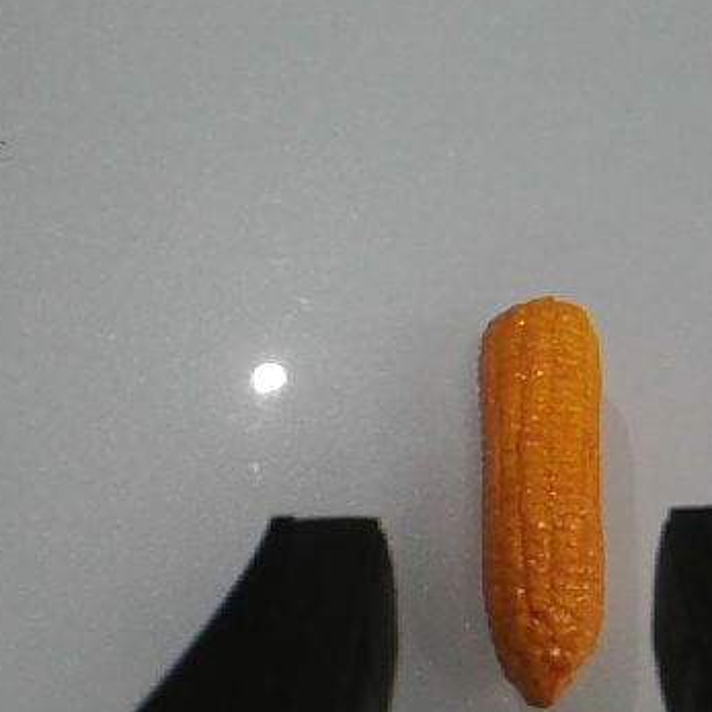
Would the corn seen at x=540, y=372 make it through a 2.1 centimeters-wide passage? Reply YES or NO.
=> NO
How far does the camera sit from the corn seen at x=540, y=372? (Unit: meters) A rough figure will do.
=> 0.34 meters
